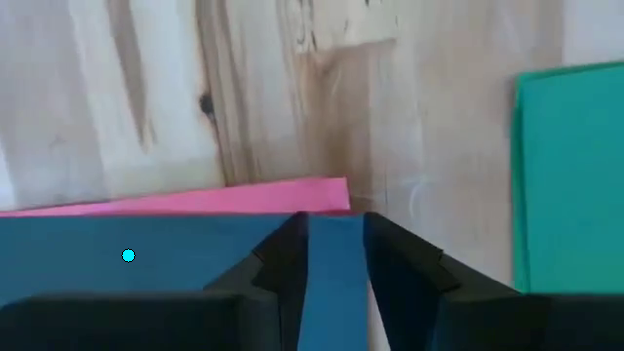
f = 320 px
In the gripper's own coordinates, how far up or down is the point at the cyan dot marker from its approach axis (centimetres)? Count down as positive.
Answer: 2.3
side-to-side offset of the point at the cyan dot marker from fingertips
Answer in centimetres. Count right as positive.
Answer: -8.9
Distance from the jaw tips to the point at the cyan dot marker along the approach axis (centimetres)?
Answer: 1.7
